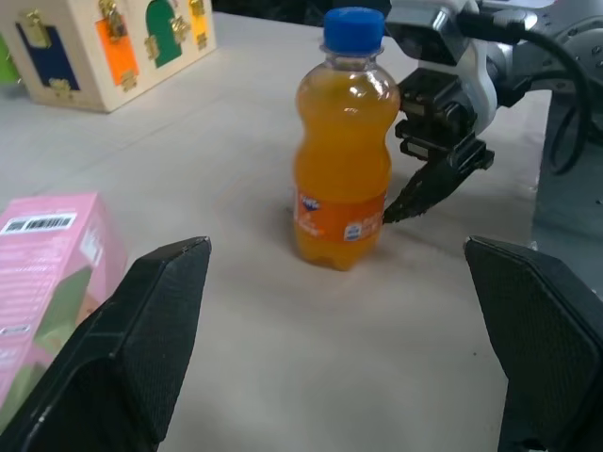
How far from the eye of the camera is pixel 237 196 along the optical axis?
12.09 inches

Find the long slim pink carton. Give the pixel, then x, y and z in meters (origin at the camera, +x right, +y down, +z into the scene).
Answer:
(42, 222), at (-0.139, -0.003, 0.197)

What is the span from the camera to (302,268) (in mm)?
249

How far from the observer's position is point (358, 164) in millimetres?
198

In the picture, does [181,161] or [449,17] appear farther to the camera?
[181,161]

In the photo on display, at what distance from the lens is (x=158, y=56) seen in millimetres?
493

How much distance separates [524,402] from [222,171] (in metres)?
0.303

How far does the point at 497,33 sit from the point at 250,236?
196mm

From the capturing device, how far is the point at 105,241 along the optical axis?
22.0 cm

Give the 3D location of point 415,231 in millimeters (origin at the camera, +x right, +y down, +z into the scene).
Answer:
(84, 3, 275)

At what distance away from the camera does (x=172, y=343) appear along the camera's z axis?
7.4 centimetres

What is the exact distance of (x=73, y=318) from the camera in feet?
0.570

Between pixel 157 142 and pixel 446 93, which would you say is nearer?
pixel 446 93

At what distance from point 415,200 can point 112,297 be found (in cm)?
19.4

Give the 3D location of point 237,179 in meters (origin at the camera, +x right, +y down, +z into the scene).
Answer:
(-0.056, -0.042, 0.328)

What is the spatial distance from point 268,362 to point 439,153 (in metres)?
0.172

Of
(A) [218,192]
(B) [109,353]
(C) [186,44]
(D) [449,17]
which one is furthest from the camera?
(C) [186,44]

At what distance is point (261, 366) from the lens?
0.194 meters
